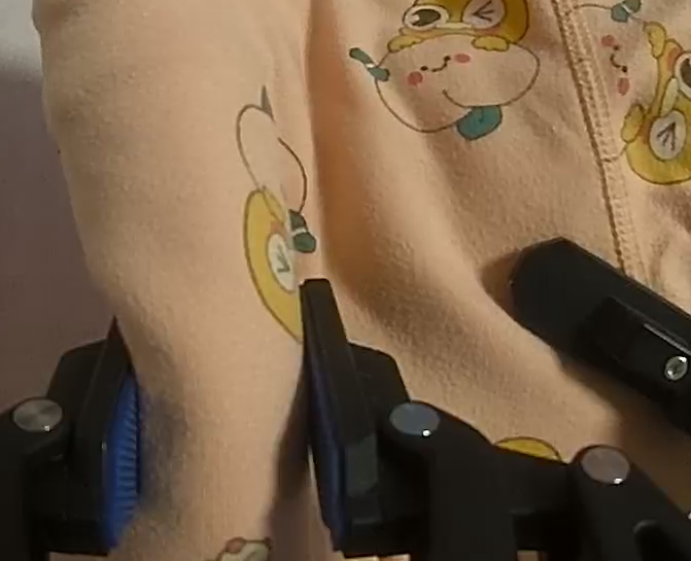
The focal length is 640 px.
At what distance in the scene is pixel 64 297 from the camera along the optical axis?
17.0cm

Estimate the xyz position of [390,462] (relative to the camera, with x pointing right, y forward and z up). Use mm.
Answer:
(6, 82, -24)

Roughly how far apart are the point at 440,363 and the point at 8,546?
0.104m

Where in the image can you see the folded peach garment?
(405, 126)

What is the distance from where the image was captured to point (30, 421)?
0.246ft

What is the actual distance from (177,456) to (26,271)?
10.3cm

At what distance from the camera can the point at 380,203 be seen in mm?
141

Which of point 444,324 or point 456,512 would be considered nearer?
point 456,512

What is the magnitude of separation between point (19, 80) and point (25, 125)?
18 millimetres

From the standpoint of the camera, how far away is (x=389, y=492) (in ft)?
0.259

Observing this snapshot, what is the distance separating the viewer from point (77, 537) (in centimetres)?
6.9

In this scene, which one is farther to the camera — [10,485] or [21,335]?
[21,335]

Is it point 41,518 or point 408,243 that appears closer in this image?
point 41,518

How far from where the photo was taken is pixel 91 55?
0.094m

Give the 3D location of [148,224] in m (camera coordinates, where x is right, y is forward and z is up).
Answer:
(-0.029, 0.093, 0.008)

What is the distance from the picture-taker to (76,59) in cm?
9.4

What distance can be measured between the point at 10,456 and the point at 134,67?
0.208 ft

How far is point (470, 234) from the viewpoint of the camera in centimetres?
15.4
